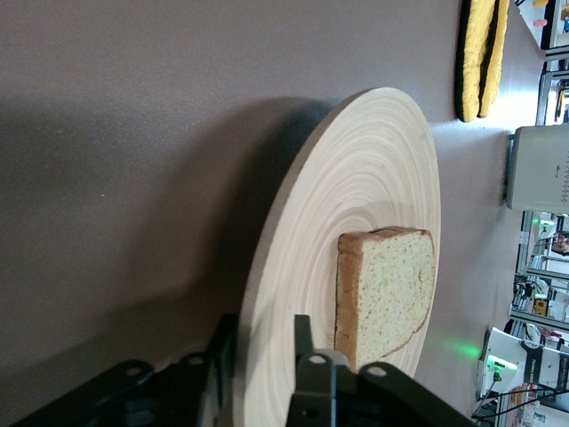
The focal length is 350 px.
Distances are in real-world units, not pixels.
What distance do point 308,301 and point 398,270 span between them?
105 mm

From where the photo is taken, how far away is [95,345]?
142mm

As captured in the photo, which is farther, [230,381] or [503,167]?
[503,167]

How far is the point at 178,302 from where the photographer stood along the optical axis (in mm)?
171

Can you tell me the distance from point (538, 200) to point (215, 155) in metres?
1.110

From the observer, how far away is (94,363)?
142mm

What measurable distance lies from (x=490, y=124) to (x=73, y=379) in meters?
0.855

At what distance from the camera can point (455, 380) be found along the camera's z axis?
2.549 ft

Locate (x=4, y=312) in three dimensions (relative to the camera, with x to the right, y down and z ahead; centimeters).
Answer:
(-9.7, 3.3, 11.7)

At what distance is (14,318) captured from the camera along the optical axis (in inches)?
4.69

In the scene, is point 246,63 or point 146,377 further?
point 246,63

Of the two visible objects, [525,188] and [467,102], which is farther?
[525,188]

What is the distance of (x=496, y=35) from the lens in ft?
1.843

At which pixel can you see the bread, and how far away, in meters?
(392, 285), 0.281 meters

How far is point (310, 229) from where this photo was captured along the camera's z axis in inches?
7.76

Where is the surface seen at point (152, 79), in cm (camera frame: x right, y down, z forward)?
(-5.8, -5.9, 14.8)

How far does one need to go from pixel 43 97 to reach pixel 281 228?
0.097 m

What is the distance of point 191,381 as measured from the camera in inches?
4.08
